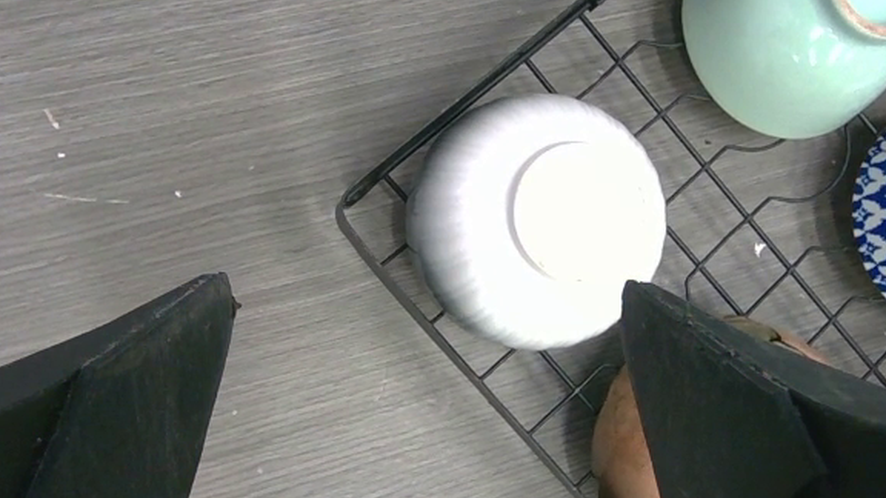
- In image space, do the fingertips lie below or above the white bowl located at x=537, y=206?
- The fingertips appear below the white bowl located at x=537, y=206 in the picture.
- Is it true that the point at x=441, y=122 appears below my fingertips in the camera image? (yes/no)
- No.
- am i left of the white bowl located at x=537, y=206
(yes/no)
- Yes
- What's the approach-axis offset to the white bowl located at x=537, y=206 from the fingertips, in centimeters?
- I'd say 8 centimeters.
